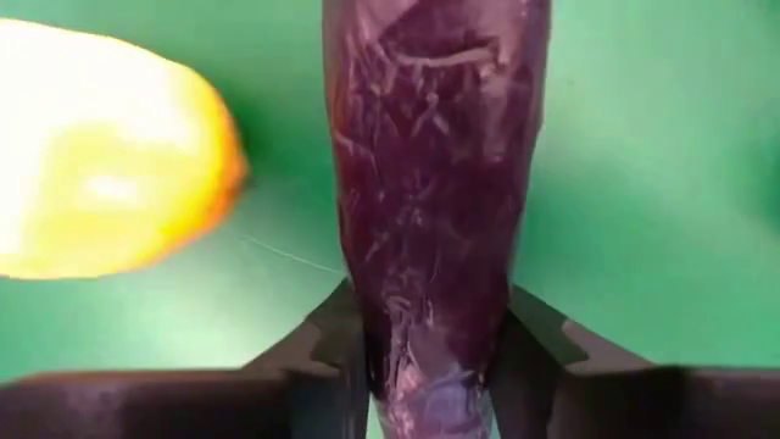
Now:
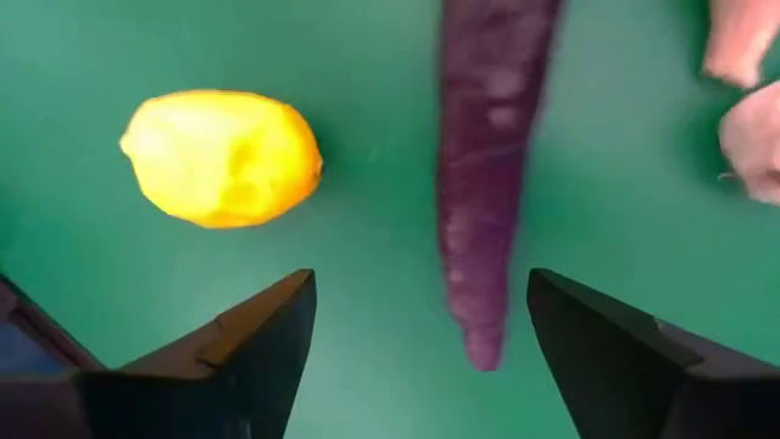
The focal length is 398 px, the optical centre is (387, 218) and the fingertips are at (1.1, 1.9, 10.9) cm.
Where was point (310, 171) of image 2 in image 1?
[216, 184]
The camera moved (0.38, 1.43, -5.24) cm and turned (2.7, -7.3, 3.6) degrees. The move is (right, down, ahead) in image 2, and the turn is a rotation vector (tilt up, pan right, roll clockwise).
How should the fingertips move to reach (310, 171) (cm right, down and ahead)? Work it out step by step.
In image 1: (216, 184)
Lens distortion: small
Corrected for the turn = (216, 184) rotated by (-2.7, 7.3, -3.6) degrees = (272, 213)
Shift in y = 213 - 171 = 42 px
Pixels from centre = 213 - 218 = -5 px
Depth = (focal length * move down - pixels from centre * move ahead) / shift = (398 * 1.43 - (-5) * (-5.24)) / 42 = (569.14 - 26.2) / 42 = 542.94 / 42 = 12.9 cm
Right of the camera = (x - centre x) * depth / focal length = (310 - 387) * 12.9 / 398 = -2.5 cm
Down from the camera = (y - centre y) * depth / focal length = (171 - 218) * 12.9 / 398 = -1.5 cm
From the fingertips = (right, down, depth) - fingertips = (-2.5, -1.5, 12.9) - (1.1, 1.9, 10.9) = (-3.6, -3.4, 2.0) cm
Is that point where the fingertips would close? no
